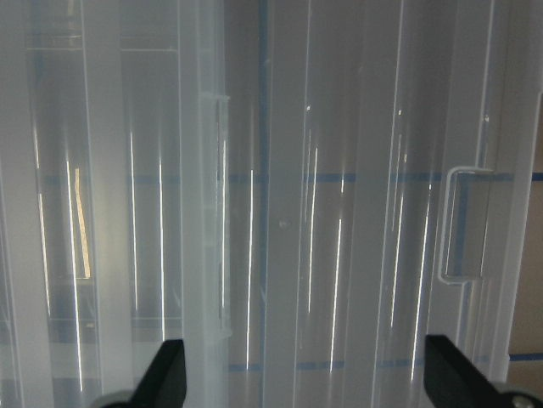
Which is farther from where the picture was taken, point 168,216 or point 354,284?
point 354,284

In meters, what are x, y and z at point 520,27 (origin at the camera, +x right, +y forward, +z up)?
(0.279, 0.442, 0.199)

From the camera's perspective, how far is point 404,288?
49.2 cm

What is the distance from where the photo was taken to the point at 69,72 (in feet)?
1.374

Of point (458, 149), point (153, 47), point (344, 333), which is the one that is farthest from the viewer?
point (344, 333)

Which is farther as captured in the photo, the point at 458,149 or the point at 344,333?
the point at 344,333

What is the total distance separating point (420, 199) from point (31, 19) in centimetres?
46.9

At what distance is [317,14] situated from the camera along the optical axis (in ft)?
1.406

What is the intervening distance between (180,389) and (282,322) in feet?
1.198

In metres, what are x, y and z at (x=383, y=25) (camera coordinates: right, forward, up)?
(0.122, 0.434, 0.197)

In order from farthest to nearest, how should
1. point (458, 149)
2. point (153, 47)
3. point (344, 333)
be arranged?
point (344, 333), point (458, 149), point (153, 47)

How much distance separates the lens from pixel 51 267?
452mm

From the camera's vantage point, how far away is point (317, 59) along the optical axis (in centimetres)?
43.7

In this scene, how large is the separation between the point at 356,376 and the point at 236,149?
327mm

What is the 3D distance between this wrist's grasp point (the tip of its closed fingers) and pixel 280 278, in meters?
0.322

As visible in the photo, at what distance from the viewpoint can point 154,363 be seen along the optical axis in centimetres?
12.5

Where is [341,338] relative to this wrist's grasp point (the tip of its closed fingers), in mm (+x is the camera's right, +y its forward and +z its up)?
(75, 339, -113)

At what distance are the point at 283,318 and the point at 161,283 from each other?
15.4 cm

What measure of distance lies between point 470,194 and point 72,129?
1.519 feet

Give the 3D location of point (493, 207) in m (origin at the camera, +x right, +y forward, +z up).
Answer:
(0.268, 0.479, -0.005)

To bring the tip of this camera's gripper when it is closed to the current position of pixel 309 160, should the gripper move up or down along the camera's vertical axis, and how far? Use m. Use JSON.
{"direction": "up", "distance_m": 0.108}

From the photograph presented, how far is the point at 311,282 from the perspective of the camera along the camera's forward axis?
48.3 centimetres

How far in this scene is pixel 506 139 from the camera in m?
0.465

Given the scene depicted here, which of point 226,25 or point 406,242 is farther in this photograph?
point 406,242

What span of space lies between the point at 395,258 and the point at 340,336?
120 mm

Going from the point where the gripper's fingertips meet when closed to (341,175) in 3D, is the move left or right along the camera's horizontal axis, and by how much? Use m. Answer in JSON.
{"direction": "right", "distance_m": 0.068}

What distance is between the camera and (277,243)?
47.2 centimetres
